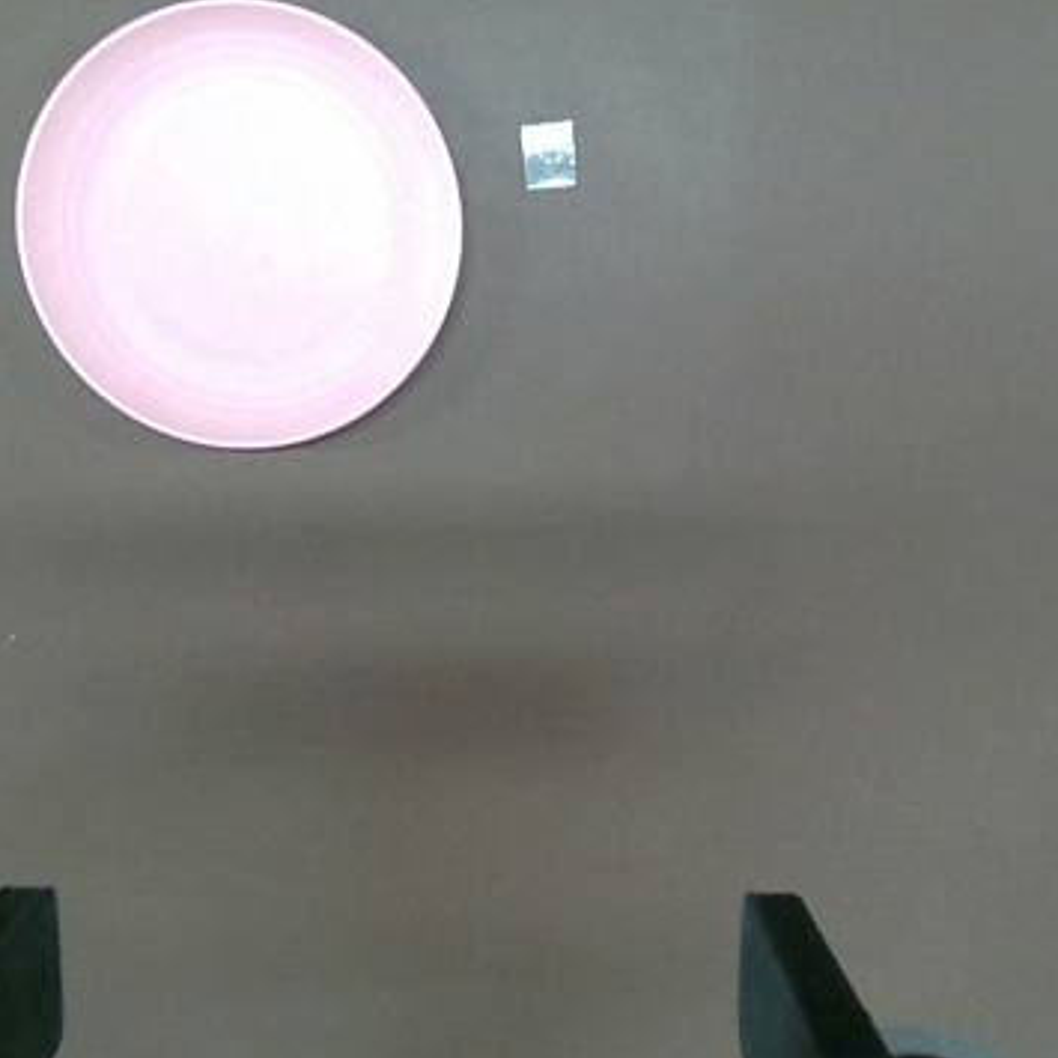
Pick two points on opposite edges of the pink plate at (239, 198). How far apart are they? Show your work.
Physical span ≈ 19.8 cm
Opposite edges: (19, 223), (460, 223)
Span in the image = 460 − 19 = 441 px
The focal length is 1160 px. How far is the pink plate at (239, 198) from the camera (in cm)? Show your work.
Distance = focal length × physical span ÷ span in the image = 1160 × 19.8 ÷ 441 = 52.1 cm
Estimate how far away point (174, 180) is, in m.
0.530
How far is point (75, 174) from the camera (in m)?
0.522
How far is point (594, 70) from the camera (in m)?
0.536
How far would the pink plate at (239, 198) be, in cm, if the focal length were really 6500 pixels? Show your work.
Distance = focal length × physical span ÷ span in the image = 6500 × 19.8 ÷ 441 = 291.8 cm
